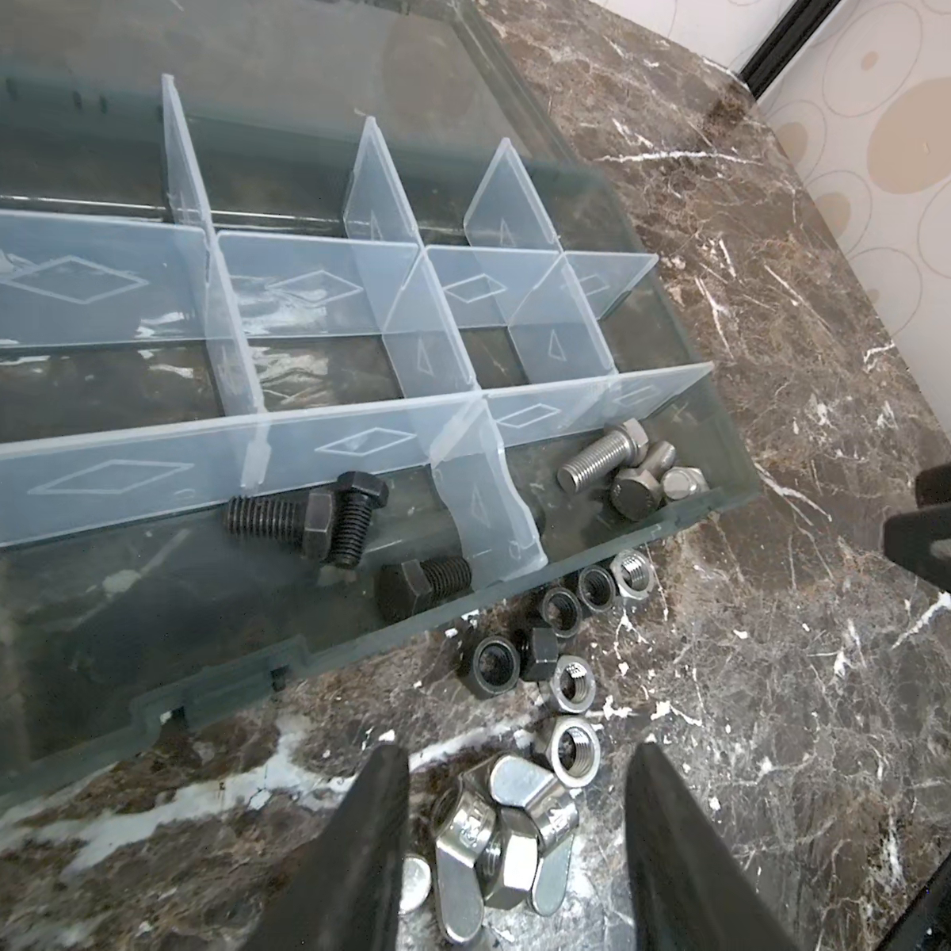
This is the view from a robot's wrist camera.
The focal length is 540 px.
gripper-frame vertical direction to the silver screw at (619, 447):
down
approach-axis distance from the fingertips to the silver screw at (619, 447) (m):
0.185
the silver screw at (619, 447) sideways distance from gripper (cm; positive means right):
5.5
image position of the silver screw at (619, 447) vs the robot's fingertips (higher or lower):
higher
